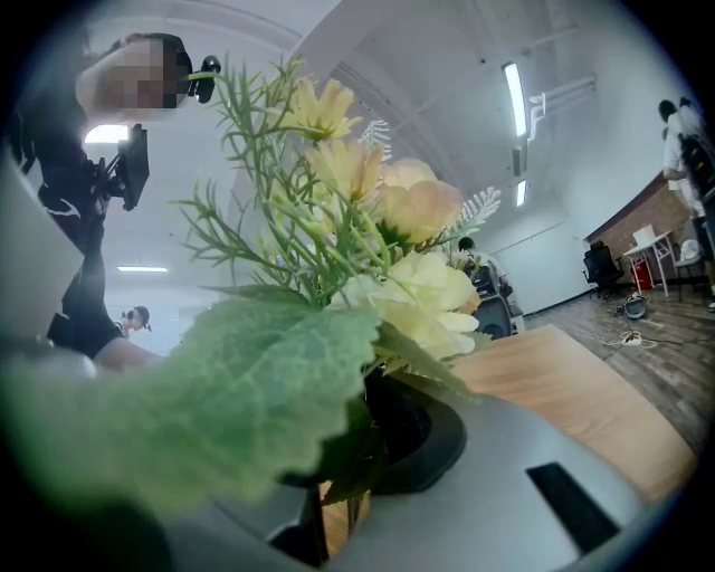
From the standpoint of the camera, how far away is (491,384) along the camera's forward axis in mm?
384
